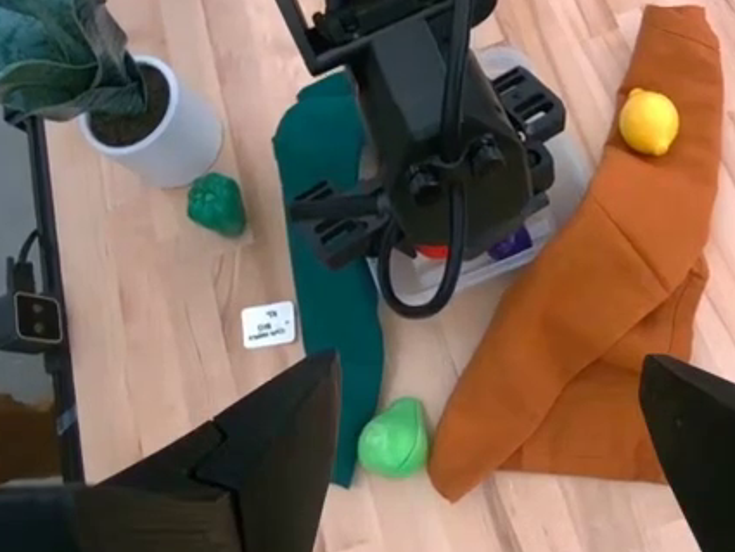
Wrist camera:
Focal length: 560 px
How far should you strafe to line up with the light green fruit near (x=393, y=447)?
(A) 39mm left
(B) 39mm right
A
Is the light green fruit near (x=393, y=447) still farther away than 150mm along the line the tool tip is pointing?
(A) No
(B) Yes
B
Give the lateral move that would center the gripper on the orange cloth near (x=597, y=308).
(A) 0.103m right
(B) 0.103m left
A
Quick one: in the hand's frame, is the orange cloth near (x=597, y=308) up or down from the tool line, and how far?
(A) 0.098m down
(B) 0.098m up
A
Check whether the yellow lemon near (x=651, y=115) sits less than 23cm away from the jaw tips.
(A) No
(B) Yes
A
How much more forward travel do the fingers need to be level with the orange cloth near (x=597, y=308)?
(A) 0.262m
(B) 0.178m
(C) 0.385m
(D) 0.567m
A
